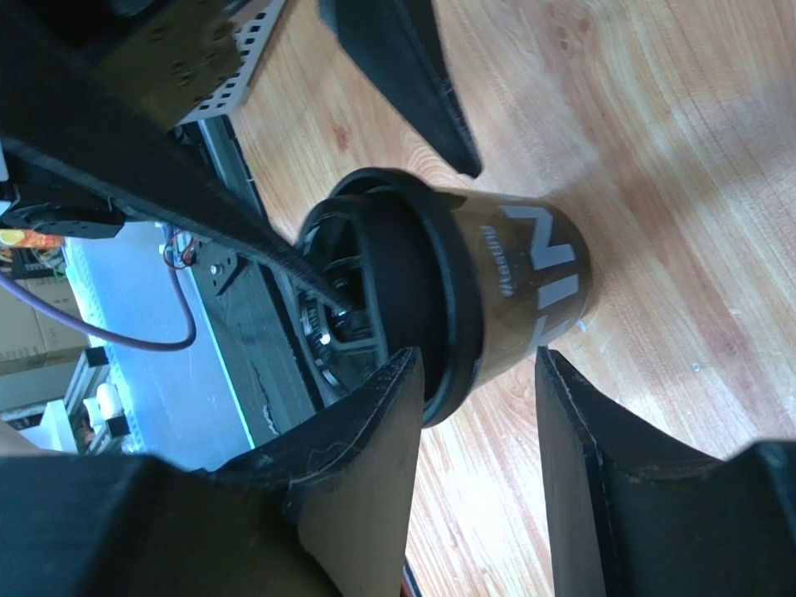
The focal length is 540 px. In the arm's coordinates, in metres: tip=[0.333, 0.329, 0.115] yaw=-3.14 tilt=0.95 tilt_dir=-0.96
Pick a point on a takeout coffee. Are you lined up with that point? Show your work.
Takeout coffee: at (528, 273)
Spot straight below the gripper: (629, 307)
Offset right in the image ≈ -0.013 m
Offset up in the image ≈ 0.019 m
Image right, in the arm's axes = (cos(yaw), sin(yaw)) = (cos(-3.14), sin(-3.14)) = (-1.000, -0.002)
Image up, in the arm's axes = (-sin(yaw), cos(yaw)) = (0.002, -1.000)
Move = offset right × image right + offset up × image up = -0.013 × (-1.000, -0.002) + 0.019 × (0.002, -1.000) = (0.013, -0.019) m
New position = tip + move = (0.333, 0.329) + (0.013, -0.019) = (0.346, 0.310) m
Length of the move = √(0.013² + (-0.019)²) = 0.023 m
Lined up (within 0.02 m)? 0.023 ≥ 0.02, so no
